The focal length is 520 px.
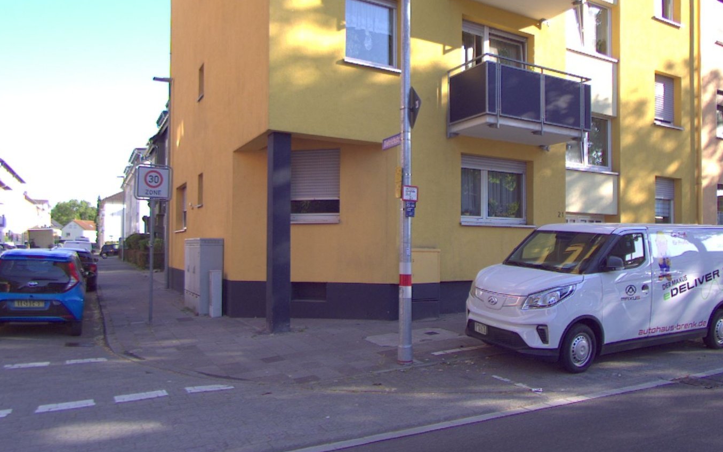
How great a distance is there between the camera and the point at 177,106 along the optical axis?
17394mm

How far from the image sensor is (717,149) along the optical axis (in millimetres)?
15873

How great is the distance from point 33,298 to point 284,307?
4292 millimetres

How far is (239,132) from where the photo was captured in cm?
1038

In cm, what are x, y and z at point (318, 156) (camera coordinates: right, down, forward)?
(-89, -137, 1085)

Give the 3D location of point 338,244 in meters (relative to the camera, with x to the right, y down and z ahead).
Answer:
(-0.46, 0.35, 10.42)

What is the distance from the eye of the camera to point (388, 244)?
10.1 m

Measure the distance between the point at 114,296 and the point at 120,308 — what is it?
295cm

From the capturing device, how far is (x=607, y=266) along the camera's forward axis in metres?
6.82

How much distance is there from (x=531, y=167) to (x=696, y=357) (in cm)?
554

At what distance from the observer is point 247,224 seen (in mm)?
11009

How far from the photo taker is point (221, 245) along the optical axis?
1167 centimetres

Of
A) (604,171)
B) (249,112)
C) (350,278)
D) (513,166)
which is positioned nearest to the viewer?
(249,112)

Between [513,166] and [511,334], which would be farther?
[513,166]

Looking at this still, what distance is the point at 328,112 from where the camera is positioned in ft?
31.3

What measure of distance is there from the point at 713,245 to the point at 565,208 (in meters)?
4.63

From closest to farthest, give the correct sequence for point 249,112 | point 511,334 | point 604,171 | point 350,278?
point 511,334 < point 249,112 < point 350,278 < point 604,171

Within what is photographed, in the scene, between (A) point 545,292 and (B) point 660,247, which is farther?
(B) point 660,247

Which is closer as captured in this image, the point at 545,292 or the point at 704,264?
the point at 545,292

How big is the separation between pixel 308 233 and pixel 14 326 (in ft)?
18.8

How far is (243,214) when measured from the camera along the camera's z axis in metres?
11.0

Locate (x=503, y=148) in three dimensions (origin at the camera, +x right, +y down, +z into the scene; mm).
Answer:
(3140, -1652, 11499)

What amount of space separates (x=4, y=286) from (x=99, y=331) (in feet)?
5.60
